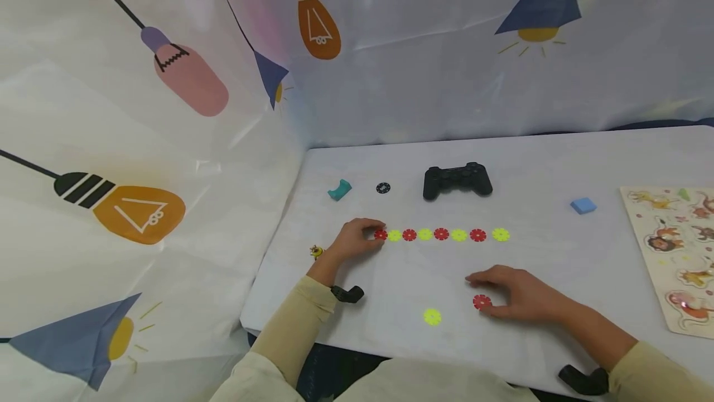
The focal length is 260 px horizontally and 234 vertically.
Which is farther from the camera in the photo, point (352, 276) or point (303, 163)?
point (303, 163)

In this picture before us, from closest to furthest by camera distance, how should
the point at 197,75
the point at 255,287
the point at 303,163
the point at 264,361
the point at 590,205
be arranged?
the point at 264,361 → the point at 197,75 → the point at 590,205 → the point at 255,287 → the point at 303,163

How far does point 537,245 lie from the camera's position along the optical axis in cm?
52.0

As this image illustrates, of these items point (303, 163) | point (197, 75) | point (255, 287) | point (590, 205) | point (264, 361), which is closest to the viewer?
point (264, 361)

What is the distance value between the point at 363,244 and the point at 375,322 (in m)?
0.173

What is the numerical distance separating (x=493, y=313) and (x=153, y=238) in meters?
0.585

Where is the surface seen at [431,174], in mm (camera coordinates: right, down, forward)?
(183, -77, 626)

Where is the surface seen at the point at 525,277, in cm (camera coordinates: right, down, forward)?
(27.7, 13.8, 41.9)

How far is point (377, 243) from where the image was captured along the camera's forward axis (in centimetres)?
57.7

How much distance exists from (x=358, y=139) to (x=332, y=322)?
56.4cm

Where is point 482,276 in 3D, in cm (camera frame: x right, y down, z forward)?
(22.8, 15.1, 46.5)

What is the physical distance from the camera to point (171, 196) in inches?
17.09

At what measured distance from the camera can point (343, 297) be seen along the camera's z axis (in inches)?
19.13

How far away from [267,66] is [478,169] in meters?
0.551

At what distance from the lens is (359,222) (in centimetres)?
56.9

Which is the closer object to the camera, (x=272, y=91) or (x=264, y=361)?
(x=264, y=361)

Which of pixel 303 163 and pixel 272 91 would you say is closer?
pixel 272 91

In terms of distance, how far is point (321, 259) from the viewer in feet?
1.701

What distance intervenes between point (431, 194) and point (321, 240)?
0.295m

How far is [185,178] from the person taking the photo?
17.65 inches

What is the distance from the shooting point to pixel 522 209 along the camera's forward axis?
564 millimetres

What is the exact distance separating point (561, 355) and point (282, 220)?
25.45 inches

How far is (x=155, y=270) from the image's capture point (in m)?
0.431
